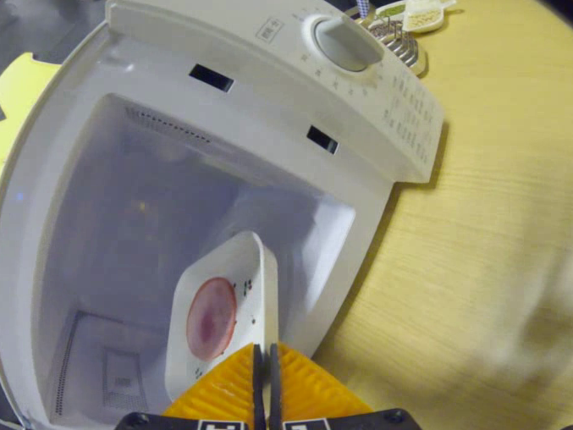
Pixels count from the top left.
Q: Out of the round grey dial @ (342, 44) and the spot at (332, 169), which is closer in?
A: The round grey dial @ (342, 44) is in front.
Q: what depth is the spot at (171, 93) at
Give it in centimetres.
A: Maybe 11.3 cm.
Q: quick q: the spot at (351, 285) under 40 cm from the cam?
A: yes
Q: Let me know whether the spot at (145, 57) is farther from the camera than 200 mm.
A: no
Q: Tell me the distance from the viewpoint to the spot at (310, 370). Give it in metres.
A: I'd estimate 0.102 m.
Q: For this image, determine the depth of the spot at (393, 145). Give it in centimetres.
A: 15.8 cm or so.
